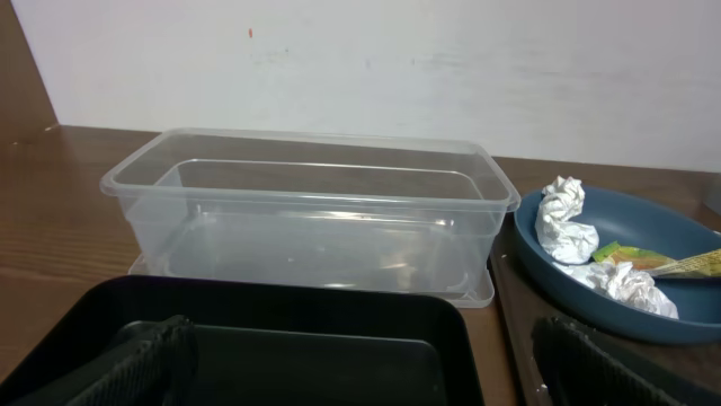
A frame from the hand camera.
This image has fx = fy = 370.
Suppose you drive the end effector forward by 10cm. Would you still come up short of the white tissue at (567, 237)?
Answer:
yes
Q: lateral offset of the dark blue plate at (637, 223) from the end effector's fingertips. Report lengths in cm. Round it. Reply in plain English.
Answer:
The horizontal offset in the image from the tool tip to the dark blue plate at (637, 223) is 31cm to the right.
From the jaws, how far left or right is the white tissue at (567, 237) in cm? Round it. Reply in plain English.
Answer:
With respect to the gripper tips, the lateral displacement of the white tissue at (567, 237) is 21cm to the right.
How far ahead of the fingertips, in the direction they point, is the dark blue plate at (637, 223) in cm? Round it. Reply in plain English.
Answer:
In the gripper's forward direction, the gap from the tips to the dark blue plate at (637, 223) measures 28cm.
